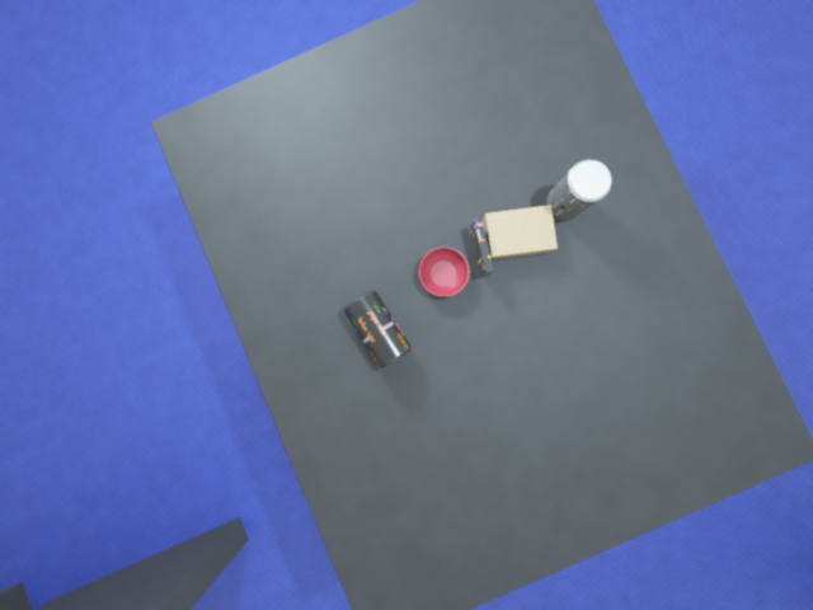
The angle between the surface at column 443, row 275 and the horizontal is 0°.
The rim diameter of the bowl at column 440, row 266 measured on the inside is 3.3 inches.
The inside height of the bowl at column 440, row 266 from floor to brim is 1.1 inches.
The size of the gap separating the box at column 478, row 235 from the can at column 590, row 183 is 5.1 inches.
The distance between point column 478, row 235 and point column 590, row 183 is 7.3 inches.
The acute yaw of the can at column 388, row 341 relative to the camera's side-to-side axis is 57°.
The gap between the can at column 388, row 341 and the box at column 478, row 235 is 6.8 inches.
